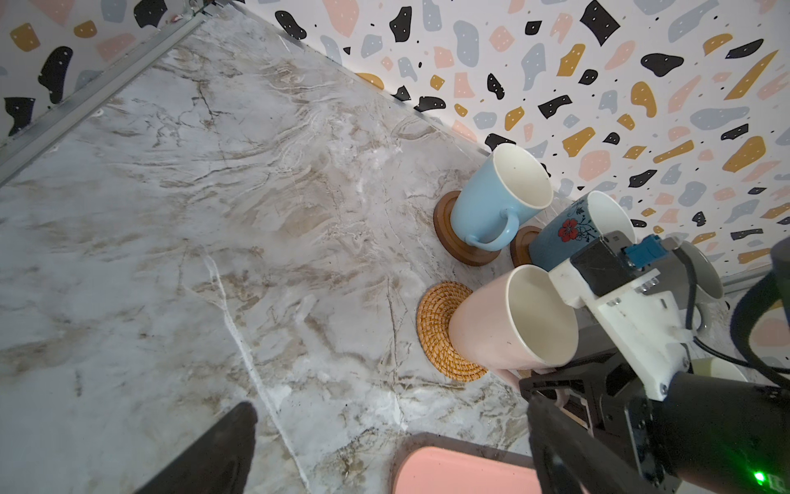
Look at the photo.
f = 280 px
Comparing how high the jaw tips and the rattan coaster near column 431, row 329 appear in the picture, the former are lower.
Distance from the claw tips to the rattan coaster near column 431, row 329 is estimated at 0.215 m.
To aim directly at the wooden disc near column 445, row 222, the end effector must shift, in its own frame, down.
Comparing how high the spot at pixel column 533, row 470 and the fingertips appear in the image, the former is lower.
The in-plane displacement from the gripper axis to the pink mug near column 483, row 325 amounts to 0.080 m right and 0.069 m down.
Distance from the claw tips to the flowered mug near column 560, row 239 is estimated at 0.348 m.
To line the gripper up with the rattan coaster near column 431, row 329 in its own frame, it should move 0.045 m right and 0.116 m down.
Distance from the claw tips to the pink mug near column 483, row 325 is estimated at 0.165 m.
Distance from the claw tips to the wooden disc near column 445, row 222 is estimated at 0.301 m.
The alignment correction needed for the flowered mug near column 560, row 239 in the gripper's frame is 0.219 m right and 0.054 m down.
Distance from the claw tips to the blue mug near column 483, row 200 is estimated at 0.258 m.
